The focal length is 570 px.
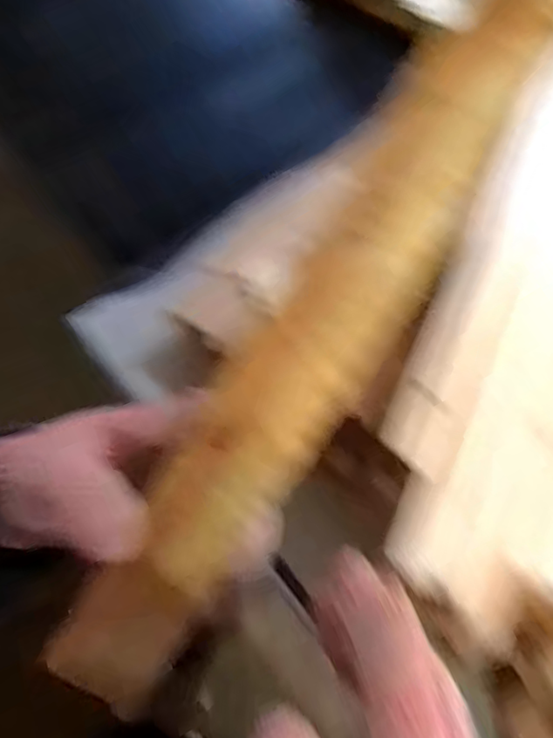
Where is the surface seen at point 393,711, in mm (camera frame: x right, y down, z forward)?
(41, 112, 218)

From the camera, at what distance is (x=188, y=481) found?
27.9 centimetres

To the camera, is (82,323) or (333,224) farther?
(82,323)

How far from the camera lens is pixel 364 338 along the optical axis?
0.255 m

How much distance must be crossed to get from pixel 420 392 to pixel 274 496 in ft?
0.369

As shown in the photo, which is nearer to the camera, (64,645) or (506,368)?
(64,645)

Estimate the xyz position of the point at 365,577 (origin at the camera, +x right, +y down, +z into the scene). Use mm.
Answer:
(36, 79, 244)

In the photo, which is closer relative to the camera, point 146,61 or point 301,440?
point 301,440

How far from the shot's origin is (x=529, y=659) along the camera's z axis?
34.9cm

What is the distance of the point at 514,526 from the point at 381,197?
7.09 inches

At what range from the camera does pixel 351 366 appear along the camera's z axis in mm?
259

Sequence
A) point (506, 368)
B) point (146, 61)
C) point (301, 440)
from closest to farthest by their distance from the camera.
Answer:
1. point (301, 440)
2. point (506, 368)
3. point (146, 61)

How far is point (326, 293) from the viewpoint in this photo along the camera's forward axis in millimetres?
252

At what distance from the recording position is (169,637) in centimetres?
29.7

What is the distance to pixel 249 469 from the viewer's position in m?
0.271

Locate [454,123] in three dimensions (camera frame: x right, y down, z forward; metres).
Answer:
(0.077, -0.105, 0.228)

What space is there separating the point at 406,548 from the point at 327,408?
3.51 inches

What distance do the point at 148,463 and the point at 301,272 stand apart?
11.8cm

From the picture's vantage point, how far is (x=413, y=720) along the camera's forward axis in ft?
0.706

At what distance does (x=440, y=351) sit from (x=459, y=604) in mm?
130

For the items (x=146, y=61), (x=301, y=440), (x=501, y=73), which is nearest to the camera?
(x=501, y=73)

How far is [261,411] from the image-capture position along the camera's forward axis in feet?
0.873

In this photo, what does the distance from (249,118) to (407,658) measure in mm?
977
